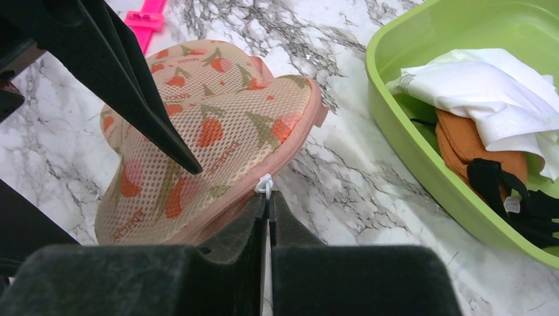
How far back from the lens is point x=6, y=173?
12.2 inches
In this picture, how far from the camera is point x=519, y=130?
8.8 inches
From this vantage point, how far off is point x=359, y=190?
12.1 inches
How far from point x=451, y=63 is point x=480, y=296?
9.1 inches
Depth of point x=370, y=177 from the viewer?
12.3 inches
Compute the depth of point x=451, y=63 in camera coordinates.
11.5 inches
